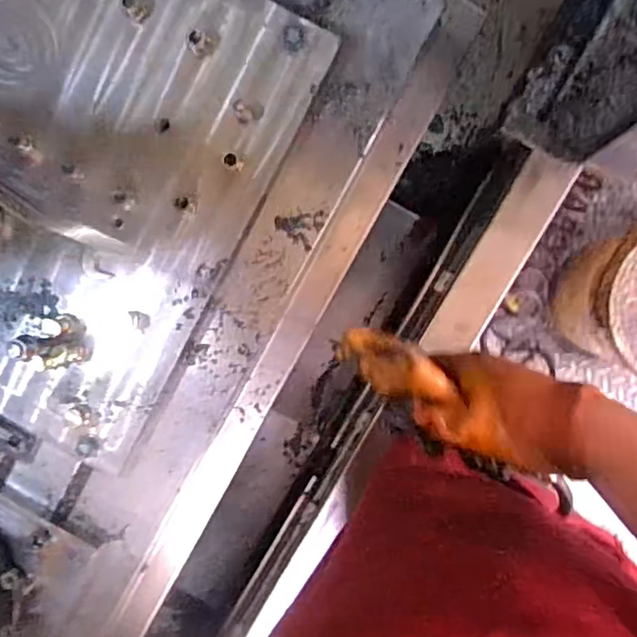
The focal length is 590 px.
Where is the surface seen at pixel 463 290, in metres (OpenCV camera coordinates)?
(0.196, -0.035, 0.831)

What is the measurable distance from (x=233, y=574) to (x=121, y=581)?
40.9cm

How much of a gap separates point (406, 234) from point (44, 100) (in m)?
0.626

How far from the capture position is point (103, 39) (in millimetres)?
709

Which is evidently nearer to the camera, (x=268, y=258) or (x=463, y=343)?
(x=268, y=258)

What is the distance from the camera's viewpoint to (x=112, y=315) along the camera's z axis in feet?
2.372

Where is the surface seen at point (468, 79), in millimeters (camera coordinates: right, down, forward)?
(296, -475, 1252)

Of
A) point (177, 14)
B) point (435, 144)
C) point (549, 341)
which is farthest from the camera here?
point (549, 341)

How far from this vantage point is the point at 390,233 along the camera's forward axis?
1088mm

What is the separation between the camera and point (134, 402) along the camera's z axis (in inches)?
28.95

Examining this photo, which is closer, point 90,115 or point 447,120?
point 90,115

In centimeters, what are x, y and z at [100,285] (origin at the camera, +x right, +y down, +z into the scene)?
(-27.2, -3.9, 72.1)

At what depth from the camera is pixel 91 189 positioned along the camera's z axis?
27.71 inches

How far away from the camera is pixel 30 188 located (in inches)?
28.30

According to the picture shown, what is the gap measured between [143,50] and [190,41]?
63mm

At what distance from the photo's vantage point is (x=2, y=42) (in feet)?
2.342

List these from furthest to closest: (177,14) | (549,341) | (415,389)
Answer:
(549,341) > (177,14) > (415,389)

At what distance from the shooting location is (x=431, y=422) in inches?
16.11

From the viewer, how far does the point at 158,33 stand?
705 mm

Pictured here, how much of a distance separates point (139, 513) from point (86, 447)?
0.400ft

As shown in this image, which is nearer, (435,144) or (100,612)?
(100,612)

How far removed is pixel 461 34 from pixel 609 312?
52.0cm

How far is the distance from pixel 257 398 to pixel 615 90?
0.594m
